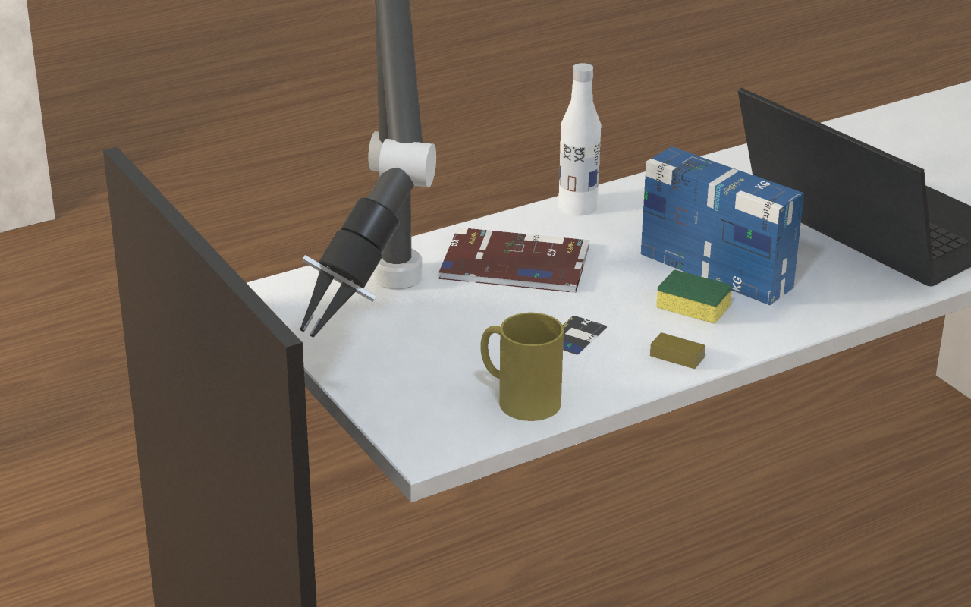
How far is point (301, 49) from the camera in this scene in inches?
193.22

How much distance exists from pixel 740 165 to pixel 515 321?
0.75 meters

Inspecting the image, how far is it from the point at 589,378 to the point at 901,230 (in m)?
0.52

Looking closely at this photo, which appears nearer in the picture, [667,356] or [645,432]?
[667,356]

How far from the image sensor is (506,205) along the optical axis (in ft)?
13.64

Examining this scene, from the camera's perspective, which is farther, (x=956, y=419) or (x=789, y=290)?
(x=956, y=419)

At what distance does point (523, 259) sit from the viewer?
103.71 inches

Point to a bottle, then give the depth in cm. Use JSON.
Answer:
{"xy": [579, 148], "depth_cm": 271.5}

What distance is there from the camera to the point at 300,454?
2.07 metres

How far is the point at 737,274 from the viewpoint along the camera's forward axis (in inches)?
101.06

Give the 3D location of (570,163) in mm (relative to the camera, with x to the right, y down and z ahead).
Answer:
(128, -209, 2732)

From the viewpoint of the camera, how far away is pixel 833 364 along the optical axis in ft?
11.80

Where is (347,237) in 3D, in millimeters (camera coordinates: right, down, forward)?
(-167, -80, 2209)

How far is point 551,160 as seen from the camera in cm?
435.2

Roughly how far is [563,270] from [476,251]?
5.35 inches

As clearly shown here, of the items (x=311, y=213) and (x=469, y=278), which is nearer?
(x=469, y=278)

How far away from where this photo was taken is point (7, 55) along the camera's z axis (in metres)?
3.85

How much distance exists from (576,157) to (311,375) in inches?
22.92
